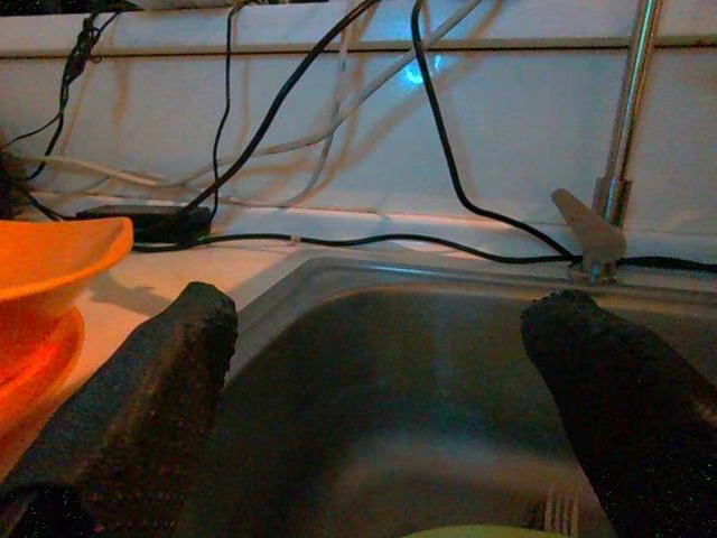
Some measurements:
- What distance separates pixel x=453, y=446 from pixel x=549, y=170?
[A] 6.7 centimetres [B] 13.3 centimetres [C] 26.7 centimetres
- [C] 26.7 centimetres
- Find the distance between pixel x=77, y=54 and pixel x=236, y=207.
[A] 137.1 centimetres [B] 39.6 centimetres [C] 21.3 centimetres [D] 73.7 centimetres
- [C] 21.3 centimetres
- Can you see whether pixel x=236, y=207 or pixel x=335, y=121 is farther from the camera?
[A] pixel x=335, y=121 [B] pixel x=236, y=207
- [B] pixel x=236, y=207
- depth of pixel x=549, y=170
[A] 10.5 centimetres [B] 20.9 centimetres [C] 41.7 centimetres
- [C] 41.7 centimetres
